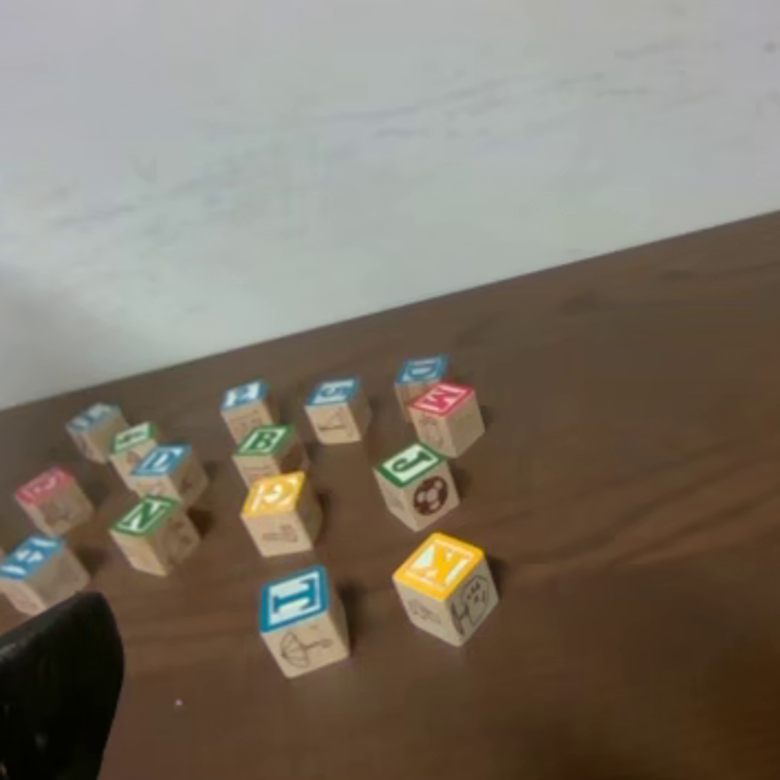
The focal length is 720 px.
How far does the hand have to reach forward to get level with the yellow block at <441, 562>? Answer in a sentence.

In the gripper's forward direction, the gap from the tips to the yellow block at <441, 562> measures 6.8 inches.

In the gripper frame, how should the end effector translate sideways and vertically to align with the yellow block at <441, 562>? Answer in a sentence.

Move the gripper 0.5 inches to the left and 4.7 inches down.

